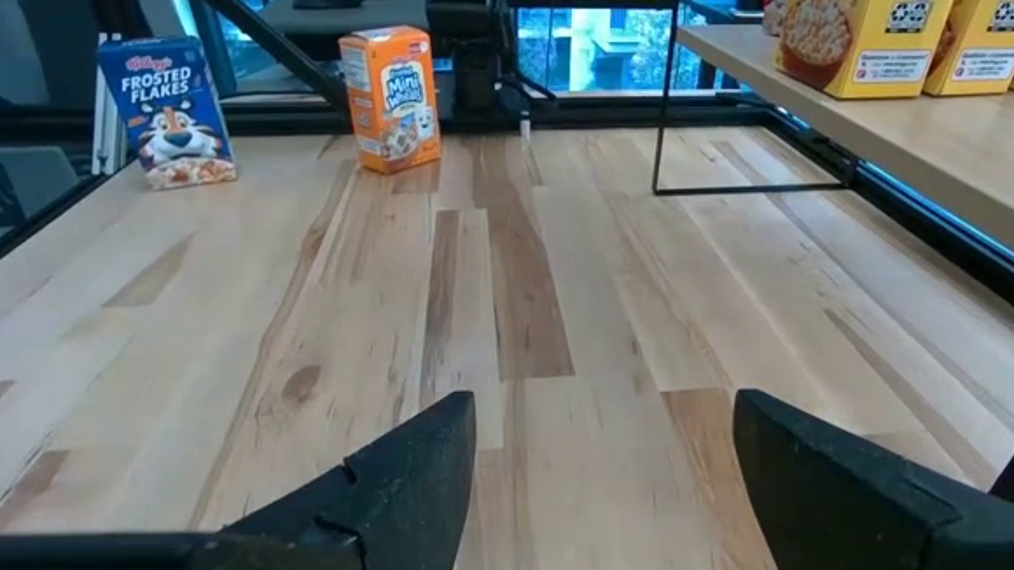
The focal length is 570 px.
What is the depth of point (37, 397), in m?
0.30
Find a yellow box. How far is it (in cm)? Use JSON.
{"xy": [855, 46], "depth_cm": 25.9}
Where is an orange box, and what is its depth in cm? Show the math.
Position in the image: (385, 53)
Edge pixels: (350, 105), (435, 93)
Size in pixels = sqrt((435 - 350)**2 + (105 - 93)**2) = 86 px
Physical size ~ 8.3 cm
Distance = focal length * physical size / size in pixels = 570 * 8.3 / 86 = 55.0 cm
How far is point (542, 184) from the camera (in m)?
0.56
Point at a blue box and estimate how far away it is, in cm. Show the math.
Position in the image: (156, 69)
Edge pixels: (127, 124), (215, 96)
Size in pixels = sqrt((215 - 127)**2 + (124 - 96)**2) = 92 px
Physical size ~ 7.6 cm
Distance = focal length * physical size / size in pixels = 570 * 7.6 / 92 = 47.1 cm
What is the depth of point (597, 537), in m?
0.24
